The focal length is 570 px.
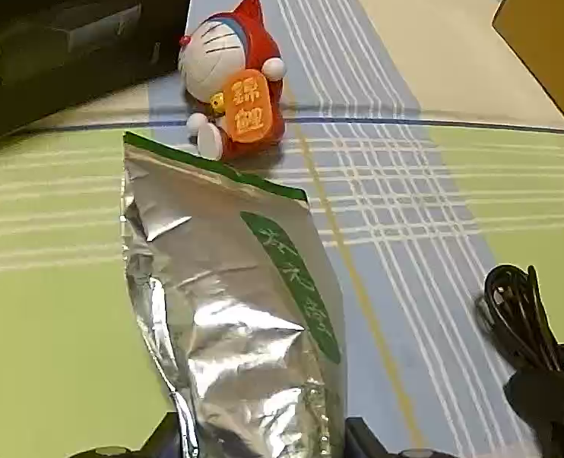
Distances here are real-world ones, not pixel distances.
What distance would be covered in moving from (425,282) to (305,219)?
0.245ft

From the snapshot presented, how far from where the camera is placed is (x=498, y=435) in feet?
0.648

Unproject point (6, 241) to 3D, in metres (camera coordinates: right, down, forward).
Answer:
(-0.105, 0.003, 0.200)

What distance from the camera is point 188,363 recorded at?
0.137m

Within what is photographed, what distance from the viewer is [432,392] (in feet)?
0.666

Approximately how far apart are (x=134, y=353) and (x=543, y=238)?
0.687ft

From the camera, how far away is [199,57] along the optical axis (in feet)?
0.778

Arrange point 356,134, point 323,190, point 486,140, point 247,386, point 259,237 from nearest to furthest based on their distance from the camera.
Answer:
point 247,386
point 259,237
point 323,190
point 356,134
point 486,140

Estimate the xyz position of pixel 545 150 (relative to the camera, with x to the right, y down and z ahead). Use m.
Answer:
(0.162, -0.052, 0.322)

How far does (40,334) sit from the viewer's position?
7.14 inches

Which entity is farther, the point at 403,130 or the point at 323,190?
the point at 403,130

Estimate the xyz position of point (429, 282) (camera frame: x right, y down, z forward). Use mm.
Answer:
(63, 22, 236)

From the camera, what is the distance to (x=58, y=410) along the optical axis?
0.546ft

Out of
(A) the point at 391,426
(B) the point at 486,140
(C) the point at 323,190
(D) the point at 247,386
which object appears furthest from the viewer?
(B) the point at 486,140

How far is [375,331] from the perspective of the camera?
21.5 centimetres

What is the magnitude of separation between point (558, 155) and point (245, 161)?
201 millimetres

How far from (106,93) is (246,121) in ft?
0.254

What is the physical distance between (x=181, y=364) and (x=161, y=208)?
50mm

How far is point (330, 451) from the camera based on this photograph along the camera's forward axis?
0.411 ft

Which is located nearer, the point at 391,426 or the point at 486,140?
the point at 391,426

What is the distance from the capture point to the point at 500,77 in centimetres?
35.8

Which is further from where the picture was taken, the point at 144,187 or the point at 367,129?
the point at 367,129
